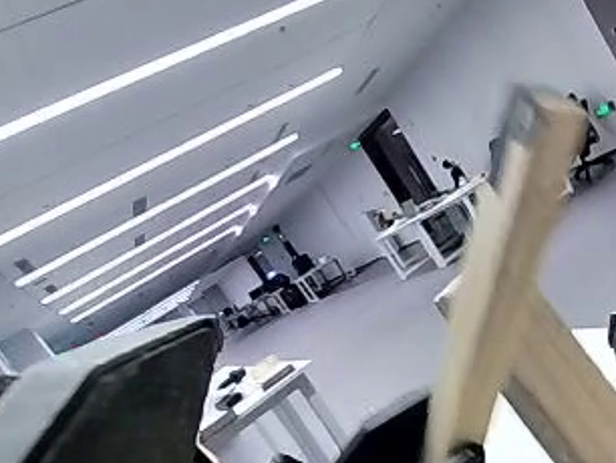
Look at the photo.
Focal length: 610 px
the spot at (x=131, y=399) depth from viewpoint (mm) = 75
the spot at (x=67, y=433) depth (from camera) (mm) = 65
distance from the spot at (x=160, y=415) to the spot at (x=496, y=226) (mm) = 88
